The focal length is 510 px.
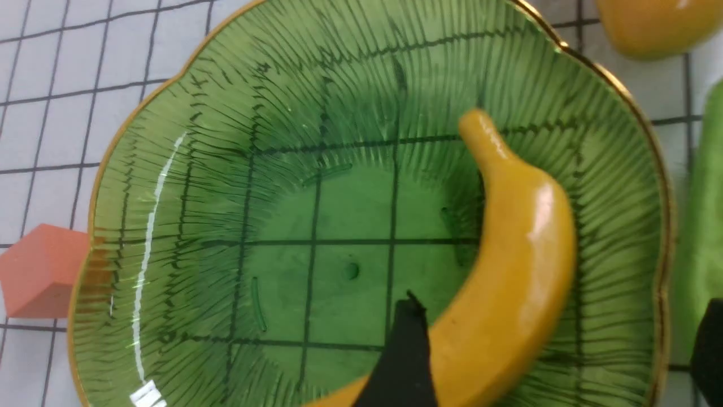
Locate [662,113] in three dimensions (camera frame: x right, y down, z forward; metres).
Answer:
(0.119, -0.038, 0.204)

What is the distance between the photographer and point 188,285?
257 mm

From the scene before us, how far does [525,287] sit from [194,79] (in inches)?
7.08

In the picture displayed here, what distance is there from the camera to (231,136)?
0.862ft

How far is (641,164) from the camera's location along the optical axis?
0.17 m

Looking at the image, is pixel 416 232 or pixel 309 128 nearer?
pixel 416 232

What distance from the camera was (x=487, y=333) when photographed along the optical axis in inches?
6.54

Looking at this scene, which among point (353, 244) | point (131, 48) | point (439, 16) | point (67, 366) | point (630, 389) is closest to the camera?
point (630, 389)

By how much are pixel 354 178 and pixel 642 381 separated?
5.59 inches

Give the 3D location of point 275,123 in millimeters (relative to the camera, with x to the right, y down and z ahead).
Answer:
(-45, -44, 261)

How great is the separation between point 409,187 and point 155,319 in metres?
0.14

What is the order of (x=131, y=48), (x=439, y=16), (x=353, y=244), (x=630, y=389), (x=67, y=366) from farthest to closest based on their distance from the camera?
(x=131, y=48)
(x=67, y=366)
(x=353, y=244)
(x=439, y=16)
(x=630, y=389)

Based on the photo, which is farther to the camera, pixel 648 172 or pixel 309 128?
pixel 309 128

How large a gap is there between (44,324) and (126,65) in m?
0.16

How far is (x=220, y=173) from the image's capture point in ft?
0.87

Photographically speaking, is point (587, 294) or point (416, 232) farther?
point (416, 232)

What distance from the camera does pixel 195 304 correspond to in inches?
10.04

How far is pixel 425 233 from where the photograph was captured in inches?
8.94

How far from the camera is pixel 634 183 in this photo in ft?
0.56

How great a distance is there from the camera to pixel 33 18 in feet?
1.18

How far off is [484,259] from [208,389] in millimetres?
146

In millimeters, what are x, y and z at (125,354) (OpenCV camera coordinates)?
(-109, 66, 235)

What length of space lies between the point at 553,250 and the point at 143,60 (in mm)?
261
